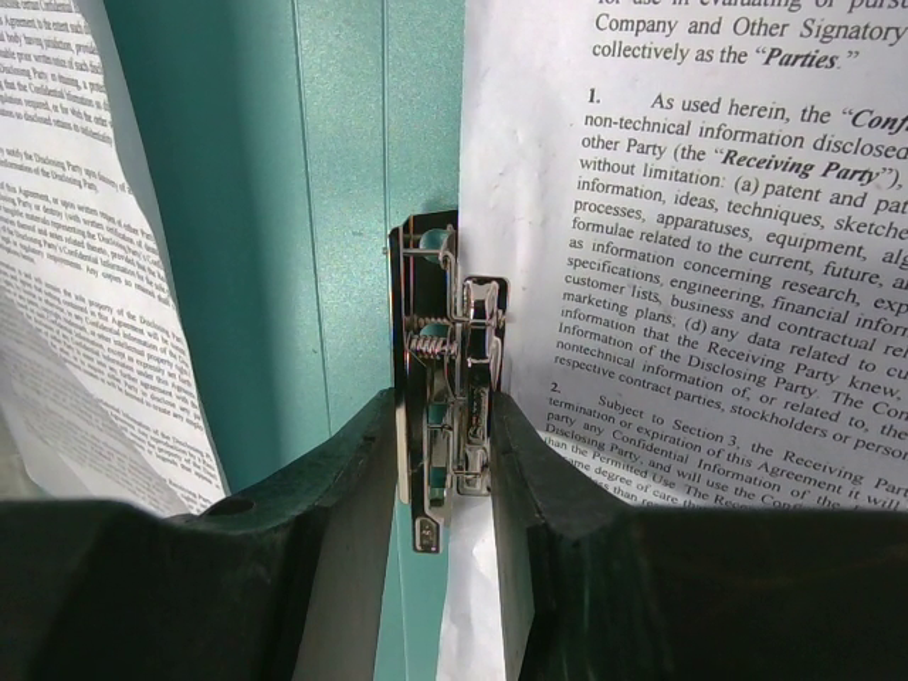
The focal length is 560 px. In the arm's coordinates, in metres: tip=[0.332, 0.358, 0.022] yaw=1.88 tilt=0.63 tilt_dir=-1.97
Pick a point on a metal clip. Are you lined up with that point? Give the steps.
Metal clip: at (446, 319)
Going straight down, the gripper lands at: (445, 406)
Offset right in the picture ~ 0.004 m
Offset up in the picture ~ 0.029 m
Picture right, in the arm's axes = (cos(yaw), sin(yaw)) = (cos(1.88), sin(1.88)) = (-0.304, 0.953)
Picture up, in the arm's axes = (-sin(yaw), cos(yaw)) = (-0.953, -0.304)
Move = offset right * picture right + offset up * picture up = 0.004 * (-0.304, 0.953) + 0.029 * (-0.953, -0.304) = (-0.029, -0.005) m
Goal = tip + move = (0.332, 0.358) + (-0.029, -0.005) = (0.303, 0.353) m
Length of the move = sqrt((-0.029)**2 + (-0.005)**2) = 0.029 m
Lined up (within 0.02 m)? 0.029 >= 0.02, so no
